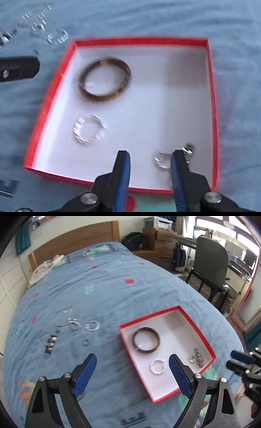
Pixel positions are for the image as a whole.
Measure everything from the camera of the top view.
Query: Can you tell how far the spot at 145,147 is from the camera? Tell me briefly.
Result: The camera is 252 mm from the spot at 145,147.
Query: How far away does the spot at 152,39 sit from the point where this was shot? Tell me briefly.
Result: About 301 mm.
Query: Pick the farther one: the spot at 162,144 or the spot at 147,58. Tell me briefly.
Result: I think the spot at 147,58.
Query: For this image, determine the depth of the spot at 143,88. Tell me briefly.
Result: I'd estimate 299 mm.
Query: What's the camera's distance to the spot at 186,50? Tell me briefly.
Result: Its depth is about 301 mm.
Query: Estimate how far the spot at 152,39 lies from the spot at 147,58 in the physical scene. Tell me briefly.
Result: approx 35 mm
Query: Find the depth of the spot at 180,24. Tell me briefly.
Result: Roughly 368 mm from the viewpoint.
